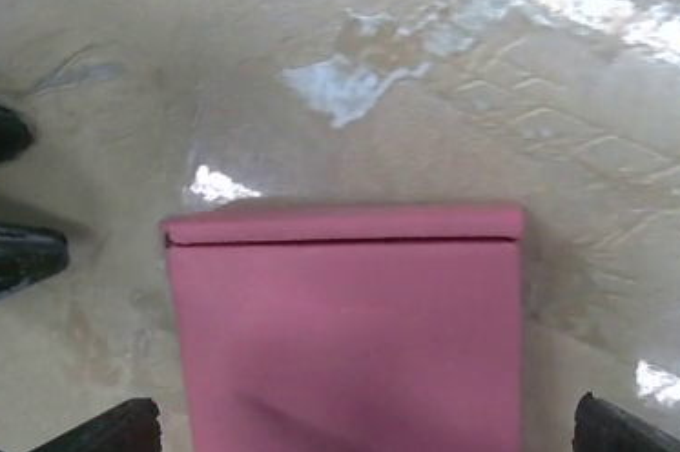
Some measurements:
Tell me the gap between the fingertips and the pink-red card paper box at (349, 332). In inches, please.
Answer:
0.9 inches in a straight line.
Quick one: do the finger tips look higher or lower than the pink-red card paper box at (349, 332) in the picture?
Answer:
The finger tips are lower in the picture.
